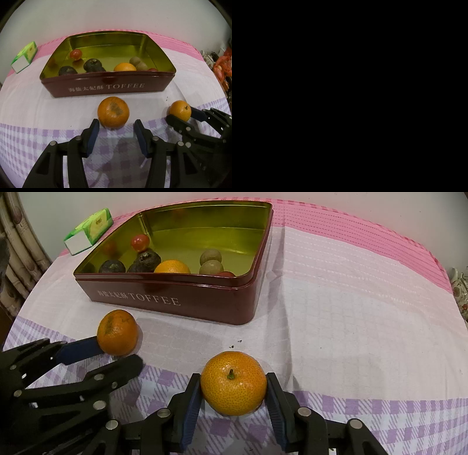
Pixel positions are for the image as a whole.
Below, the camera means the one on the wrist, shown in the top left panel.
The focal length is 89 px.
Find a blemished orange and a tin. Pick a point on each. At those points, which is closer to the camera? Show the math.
Blemished orange: pixel (113, 114), depth ≈ 10.4 cm
Tin: pixel (107, 86), depth ≈ 13.5 cm
Comparison: 10.4 < 13.5
Answer: blemished orange
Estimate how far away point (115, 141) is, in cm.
11.6
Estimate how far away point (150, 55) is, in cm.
21.3
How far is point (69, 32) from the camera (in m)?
0.29
